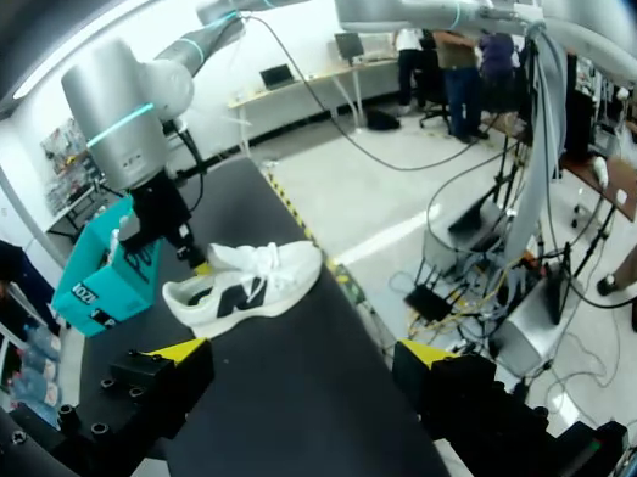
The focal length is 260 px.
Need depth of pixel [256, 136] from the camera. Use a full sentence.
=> Relative to the camera, pixel [256, 136] sits at a depth of 3.21 metres.
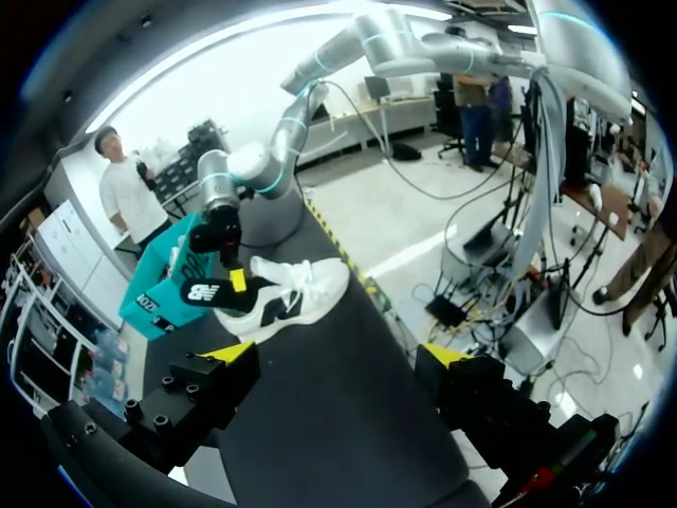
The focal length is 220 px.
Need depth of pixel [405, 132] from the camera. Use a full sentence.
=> Relative to the camera, pixel [405, 132] sits at a depth of 3.45 metres.
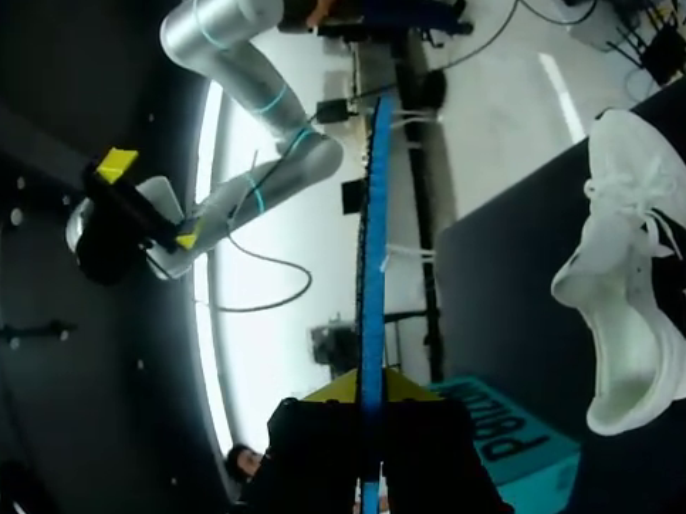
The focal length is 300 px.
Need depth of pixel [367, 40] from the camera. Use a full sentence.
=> Relative to the camera, pixel [367, 40] sits at a depth of 2.42 metres.
